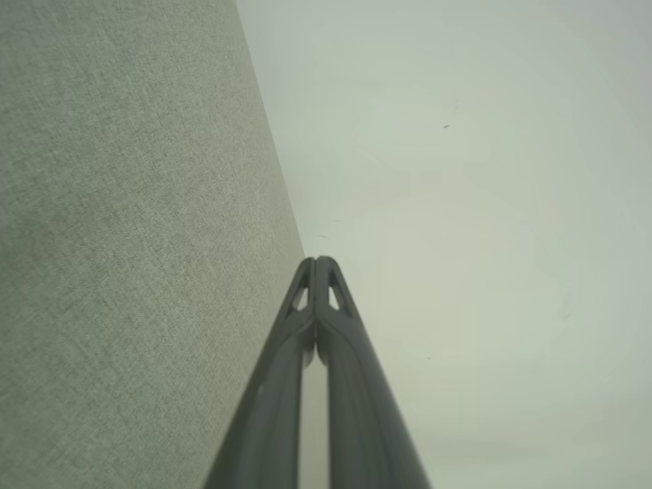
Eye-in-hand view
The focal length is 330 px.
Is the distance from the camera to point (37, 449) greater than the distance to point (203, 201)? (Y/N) N.
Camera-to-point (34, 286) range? 12.2 cm.
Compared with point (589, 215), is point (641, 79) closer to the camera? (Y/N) Y.
